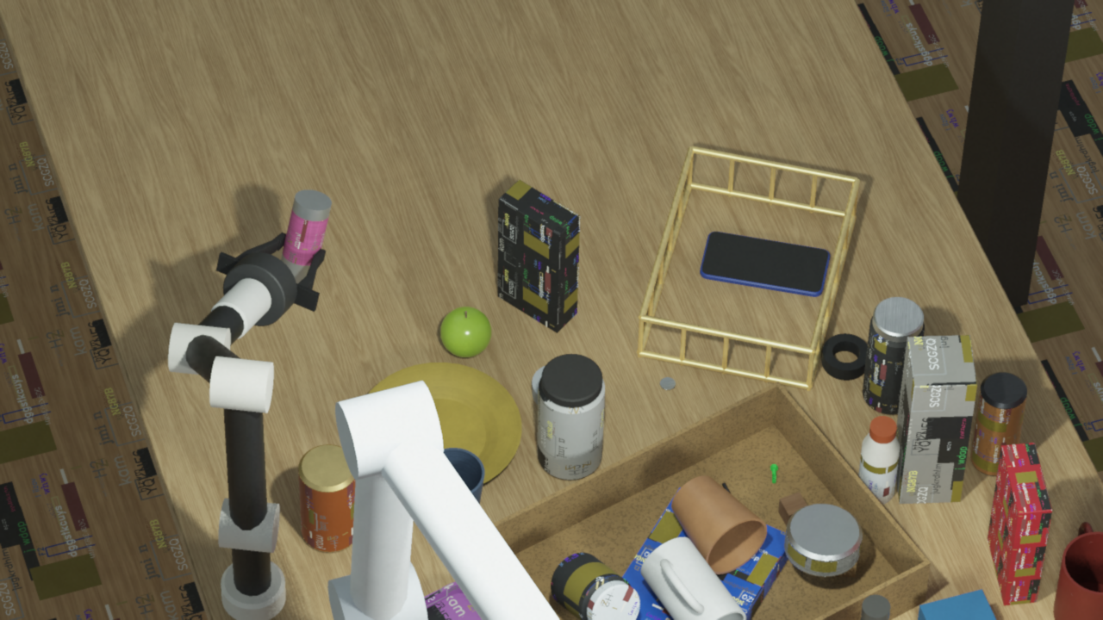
- Of the spot at pixel column 1095, row 461 and the mug at column 1081, row 578, which sits deeper in the scene?
= spot at pixel column 1095, row 461
- If I drew a straight line from the mug at column 1081, row 578 to the spot at pixel column 1095, row 461, how long would it be (m)? Round it.
= 1.3
- What is the depth value of the bottle at column 305, row 231 (m)? Round it.
= 5.0
- Measure the straight-line distance from the bottle at column 305, row 231 to the phone at column 764, row 263. Answer in m. Round it.
= 0.6
- What's the camera's distance to the spot at pixel column 895, row 581 (m)? Round it.
= 4.9
